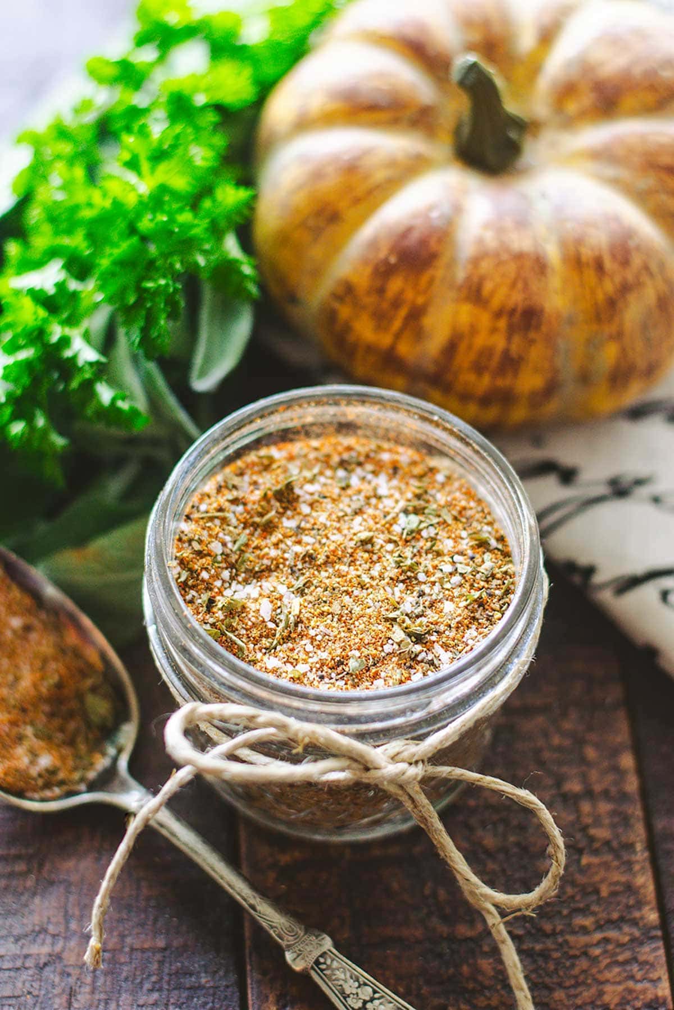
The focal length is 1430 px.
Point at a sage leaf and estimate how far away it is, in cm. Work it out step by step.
Location: (105, 579)
Opposite edges: (97, 536), (118, 646)
Size in the image = √((118 - 97)² + (646 - 536)²) = 112 px
Physical size ≈ 2.7 cm
Depth = focal length × physical size / size in the image = 1430 × 2.7 / 112 = 34.5 cm
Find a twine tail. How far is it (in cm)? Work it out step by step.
Location: (122, 858)
Opposite edges: (84, 962), (183, 767)
Size in the image = √((183 - 84)² + (962 - 767)²) = 219 px
Physical size ≈ 4.2 cm
Depth = focal length × physical size / size in the image = 1430 × 4.2 / 219 = 27.4 cm
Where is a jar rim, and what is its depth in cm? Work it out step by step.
Location: (356, 695)
Opposite edges: (146, 550), (541, 559)
Size in the image = √((541 - 146)² + (559 - 550)²) = 395 px
Physical size ≈ 8.0 cm
Depth = focal length × physical size / size in the image = 1430 × 8.0 / 395 = 29.0 cm
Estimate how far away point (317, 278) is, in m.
0.359
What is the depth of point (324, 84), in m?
0.359
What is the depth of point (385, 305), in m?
0.347
